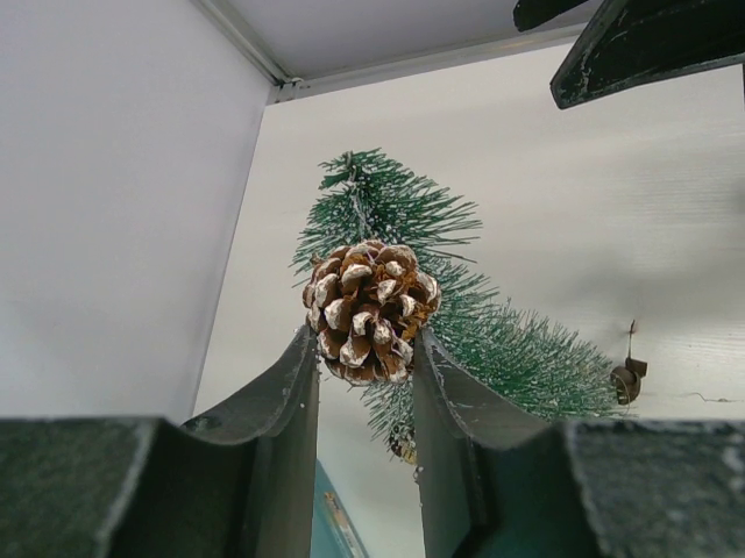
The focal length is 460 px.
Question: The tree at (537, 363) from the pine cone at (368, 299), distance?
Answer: 6.8 inches

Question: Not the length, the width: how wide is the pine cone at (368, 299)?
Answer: 1.5 inches

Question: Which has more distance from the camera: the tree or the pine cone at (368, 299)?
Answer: the tree

